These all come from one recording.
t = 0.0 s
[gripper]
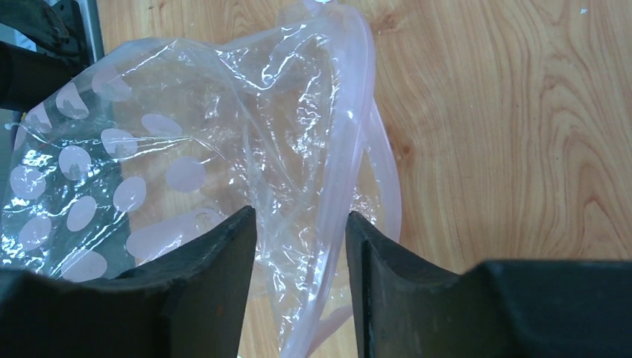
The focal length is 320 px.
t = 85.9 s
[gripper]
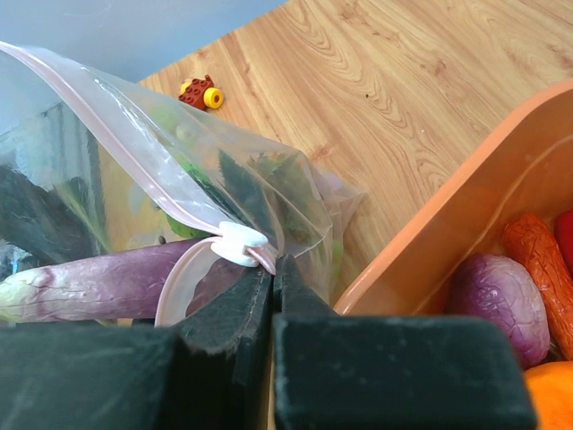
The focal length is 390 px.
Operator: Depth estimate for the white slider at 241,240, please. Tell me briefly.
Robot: The camera is 11.7 centimeters from the white slider at 241,240.
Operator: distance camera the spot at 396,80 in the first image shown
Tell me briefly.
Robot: Its depth is about 22.6 centimeters.
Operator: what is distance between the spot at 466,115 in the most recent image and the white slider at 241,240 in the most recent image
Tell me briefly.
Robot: Straight line: 38.6 centimeters.
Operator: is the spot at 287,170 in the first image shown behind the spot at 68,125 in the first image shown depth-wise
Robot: no
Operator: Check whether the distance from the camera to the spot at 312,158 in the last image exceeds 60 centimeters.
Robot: no
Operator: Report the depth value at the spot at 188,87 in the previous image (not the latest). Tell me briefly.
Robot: Its depth is about 28.9 centimeters.
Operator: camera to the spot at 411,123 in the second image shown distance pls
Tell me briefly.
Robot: The spot at 411,123 in the second image shown sits about 43.4 centimeters away.
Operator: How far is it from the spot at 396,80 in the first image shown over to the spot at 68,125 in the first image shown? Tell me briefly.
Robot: The distance is about 34.1 centimeters.
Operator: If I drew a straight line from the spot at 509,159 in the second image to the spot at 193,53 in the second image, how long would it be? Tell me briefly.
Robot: approx 55.3 centimeters
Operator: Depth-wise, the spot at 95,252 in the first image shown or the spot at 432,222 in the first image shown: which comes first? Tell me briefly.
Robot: The spot at 432,222 in the first image shown is closest.
